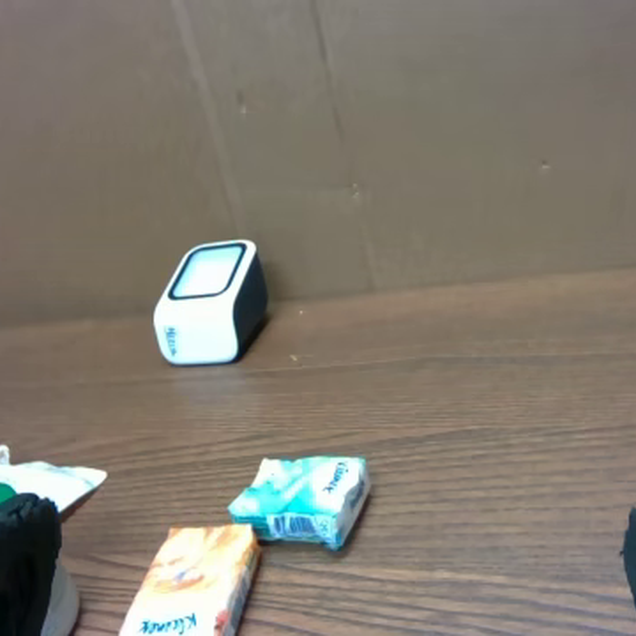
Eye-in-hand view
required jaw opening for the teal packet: 47 mm
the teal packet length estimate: 75 mm
